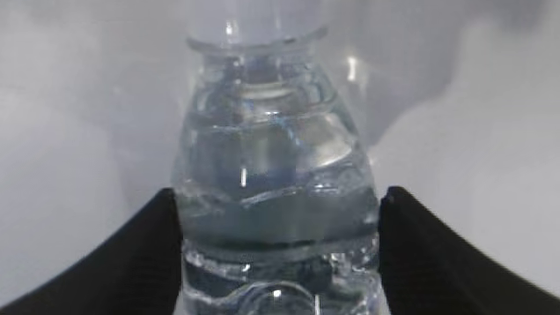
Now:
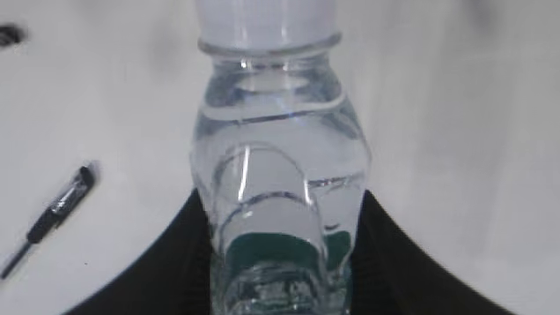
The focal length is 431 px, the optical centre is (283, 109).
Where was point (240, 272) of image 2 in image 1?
moved
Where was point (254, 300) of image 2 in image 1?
moved
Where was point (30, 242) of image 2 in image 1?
out of view
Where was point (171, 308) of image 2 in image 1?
on the gripper
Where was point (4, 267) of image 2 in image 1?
out of view
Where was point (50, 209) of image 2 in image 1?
out of view
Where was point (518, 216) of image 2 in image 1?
hidden
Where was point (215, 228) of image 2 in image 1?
on the gripper
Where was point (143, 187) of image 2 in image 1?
out of view
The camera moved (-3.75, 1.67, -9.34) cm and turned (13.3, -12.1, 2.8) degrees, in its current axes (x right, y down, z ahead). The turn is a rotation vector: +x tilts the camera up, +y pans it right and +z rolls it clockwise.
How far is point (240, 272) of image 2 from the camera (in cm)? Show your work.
In image 1: it moved, so can't triangulate
Depth ≈ 9.6 cm
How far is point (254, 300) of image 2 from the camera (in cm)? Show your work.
In image 1: it moved, so can't triangulate
Depth ≈ 9.7 cm
